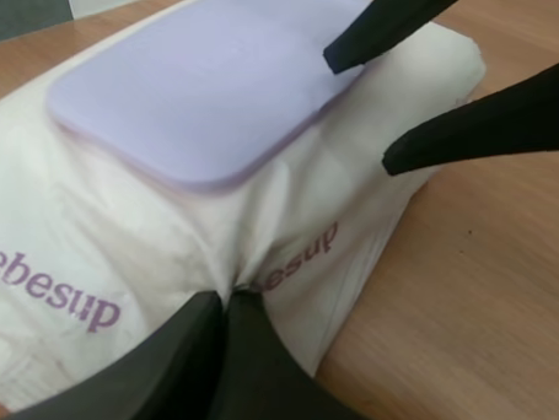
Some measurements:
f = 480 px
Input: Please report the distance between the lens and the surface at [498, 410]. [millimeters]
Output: 154 millimeters or so.
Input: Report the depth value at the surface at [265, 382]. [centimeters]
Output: Roughly 7.6 centimeters from the viewpoint.
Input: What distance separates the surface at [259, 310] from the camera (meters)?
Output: It's about 0.110 meters away.
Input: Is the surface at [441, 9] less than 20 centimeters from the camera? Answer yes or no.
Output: Yes
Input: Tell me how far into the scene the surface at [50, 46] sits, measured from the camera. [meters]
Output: Somewhere near 0.286 meters.
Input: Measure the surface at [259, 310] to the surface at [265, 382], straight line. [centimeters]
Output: 3.5 centimeters or so.
